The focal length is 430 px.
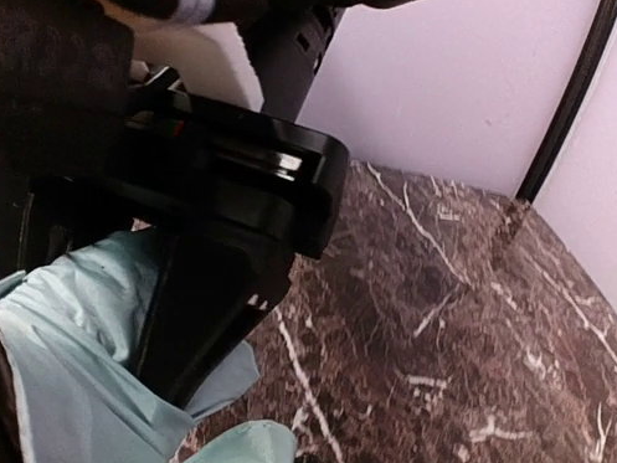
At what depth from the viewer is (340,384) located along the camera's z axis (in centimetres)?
31.4

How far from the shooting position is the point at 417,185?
0.66 meters

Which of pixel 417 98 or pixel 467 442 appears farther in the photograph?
pixel 417 98

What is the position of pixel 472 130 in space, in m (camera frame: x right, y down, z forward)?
(0.297, -0.184, 0.721)

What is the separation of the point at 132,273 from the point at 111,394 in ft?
0.10

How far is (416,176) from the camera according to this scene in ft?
2.27

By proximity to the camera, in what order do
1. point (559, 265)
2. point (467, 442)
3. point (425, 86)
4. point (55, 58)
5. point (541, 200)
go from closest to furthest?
point (55, 58) → point (467, 442) → point (559, 265) → point (425, 86) → point (541, 200)

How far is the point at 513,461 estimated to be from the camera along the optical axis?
0.28 m

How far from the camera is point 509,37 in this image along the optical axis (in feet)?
2.09

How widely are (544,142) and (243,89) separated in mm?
830

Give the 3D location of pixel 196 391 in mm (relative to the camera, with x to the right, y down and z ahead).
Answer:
(-28, 40, 100)

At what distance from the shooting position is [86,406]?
0.259 ft

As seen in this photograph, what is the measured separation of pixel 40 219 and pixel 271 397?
0.23 meters

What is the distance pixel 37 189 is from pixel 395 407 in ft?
0.95

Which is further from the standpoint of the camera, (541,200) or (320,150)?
(541,200)

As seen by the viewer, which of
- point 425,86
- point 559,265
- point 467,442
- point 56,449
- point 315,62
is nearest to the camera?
point 56,449

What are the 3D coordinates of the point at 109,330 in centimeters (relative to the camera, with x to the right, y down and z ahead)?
(-4.8, 2.4, 9.3)

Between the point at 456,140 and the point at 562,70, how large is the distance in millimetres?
271

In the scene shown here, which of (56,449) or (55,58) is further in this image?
(56,449)

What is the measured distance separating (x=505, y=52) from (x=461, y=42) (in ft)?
0.31

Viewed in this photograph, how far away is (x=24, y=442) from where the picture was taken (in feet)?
0.20

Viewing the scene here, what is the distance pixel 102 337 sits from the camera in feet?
0.30

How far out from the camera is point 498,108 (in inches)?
27.88
